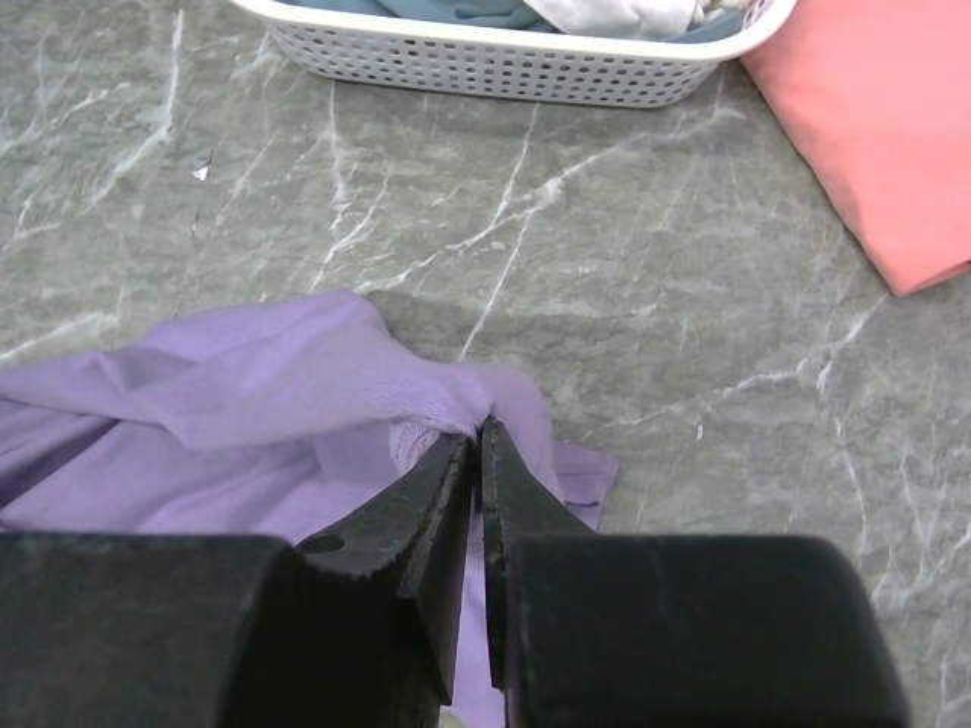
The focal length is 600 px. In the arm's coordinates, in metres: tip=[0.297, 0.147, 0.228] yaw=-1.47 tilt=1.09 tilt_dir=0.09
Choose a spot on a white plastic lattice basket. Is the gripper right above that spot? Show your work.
White plastic lattice basket: pixel (345, 46)
Going straight down, the gripper lands at: (483, 468)
Gap right in the picture: about -0.085 m
Gap up in the picture: about 0.246 m
Picture right, in the arm's axes = (cos(yaw), sin(yaw)) = (cos(-1.47), sin(-1.47)) = (0.101, -0.995)
Picture up, in the arm's axes = (-sin(yaw), cos(yaw)) = (0.995, 0.101)
Move = gap right * picture right + gap up * picture up = -0.085 * (0.101, -0.995) + 0.246 * (0.995, 0.101) = (0.236, 0.109) m
Goal = tip + move = (0.297, 0.147) + (0.236, 0.109) = (0.533, 0.256) m
Length of the move = sqrt(0.236^2 + 0.109^2) = 0.260 m
Lined up (within 0.02 m)? 0.260 >= 0.02, so no
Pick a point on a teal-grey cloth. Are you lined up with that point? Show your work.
Teal-grey cloth: pixel (725, 26)
Going straight down, the gripper lands at: (483, 468)
Gap right in the picture: about 0.147 m
Gap up in the picture: about 0.267 m
Picture right, in the arm's axes = (cos(yaw), sin(yaw)) = (cos(-1.47), sin(-1.47)) = (0.101, -0.995)
Picture up, in the arm's axes = (-sin(yaw), cos(yaw)) = (0.995, 0.101)
Move = gap right * picture right + gap up * picture up = 0.147 * (0.101, -0.995) + 0.267 * (0.995, 0.101) = (0.281, -0.119) m
Goal = tip + move = (0.297, 0.147) + (0.281, -0.119) = (0.578, 0.028) m
Length of the move = sqrt(0.281^2 + (-0.119)^2) = 0.305 m
Lined up (within 0.02 m)? 0.305 >= 0.02, so no
